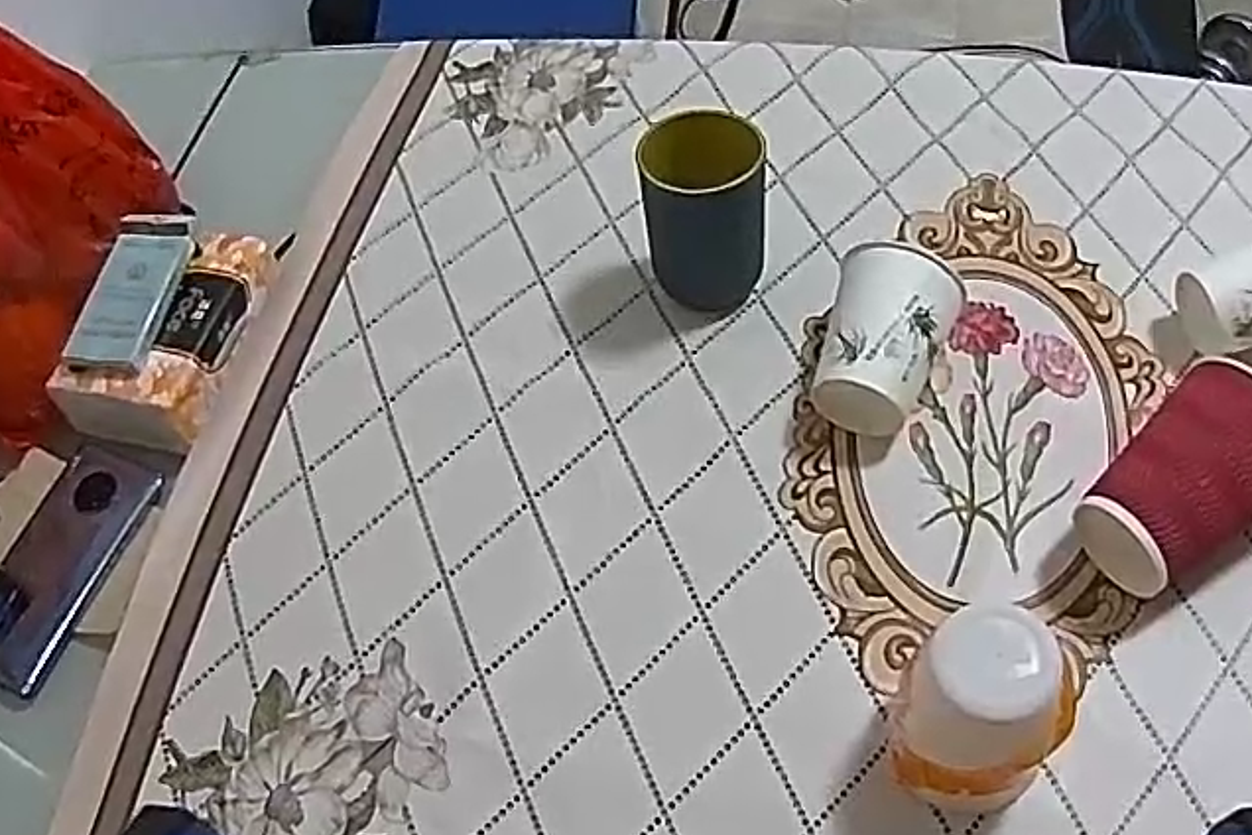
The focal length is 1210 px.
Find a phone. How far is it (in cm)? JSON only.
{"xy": [52, 562], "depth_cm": 60.9}
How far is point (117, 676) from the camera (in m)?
0.574
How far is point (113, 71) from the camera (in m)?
0.903
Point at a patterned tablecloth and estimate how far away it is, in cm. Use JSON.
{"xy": [538, 627], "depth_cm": 58.5}
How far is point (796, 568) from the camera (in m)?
0.597
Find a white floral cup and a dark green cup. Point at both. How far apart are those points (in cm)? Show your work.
White floral cup: at (882, 365), depth: about 60.2 cm
Dark green cup: at (705, 207), depth: about 62.4 cm
Gap in the image plane: about 12.3 cm
Depth gap = 62.4 - 60.2 = 2.2 cm
Straight-line distance = sqrt(gap in the image plane^2 + depth gap^2) = sqrt(12.3^2 + 2.2^2) = 12.5 cm
